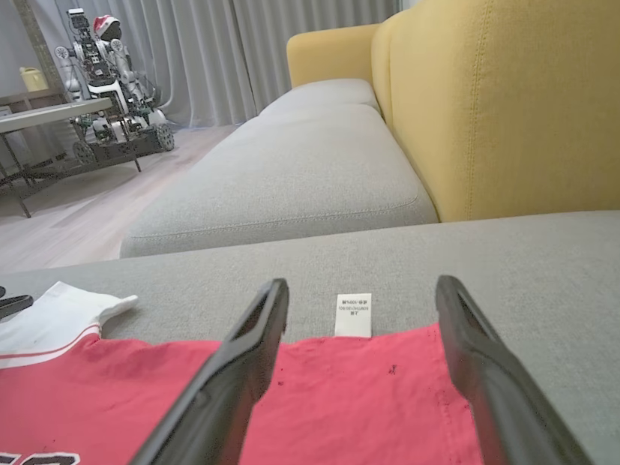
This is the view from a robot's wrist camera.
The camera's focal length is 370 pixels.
| the spot at pixel (605, 306)–the yellow backrest seen at (528, 91) distance (mm) | 308 |
| the low table seen at (26, 117) observed depth (mm) | 1921 |
| depth to the white label seen at (353, 314) (mm) | 283 |
| depth at the yellow backrest seen at (528, 91) (mm) | 445 |
